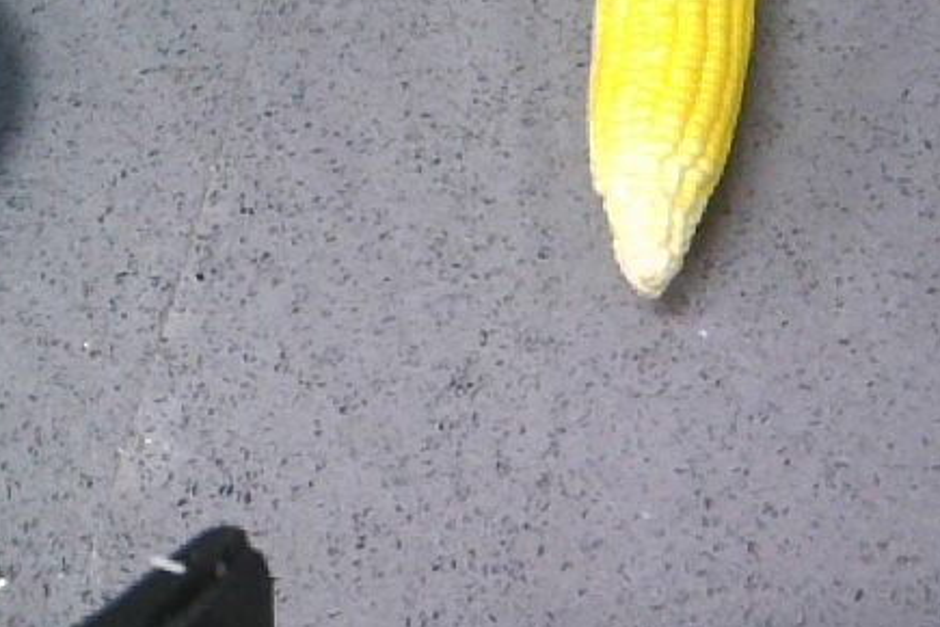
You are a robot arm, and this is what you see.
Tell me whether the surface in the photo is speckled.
Yes, the surface is covered in small dark specks.
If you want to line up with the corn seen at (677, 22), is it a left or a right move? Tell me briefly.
Hmm, right.
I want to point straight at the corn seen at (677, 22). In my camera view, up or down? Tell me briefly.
The answer is up.
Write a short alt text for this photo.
An ear of corn lies on a speckled grey surface, with a black gripper tip at the lower left.
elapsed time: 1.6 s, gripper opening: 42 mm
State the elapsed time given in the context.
1.6 s
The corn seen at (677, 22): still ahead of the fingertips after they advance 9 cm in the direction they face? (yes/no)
yes
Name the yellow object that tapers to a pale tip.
It is an ear of corn.
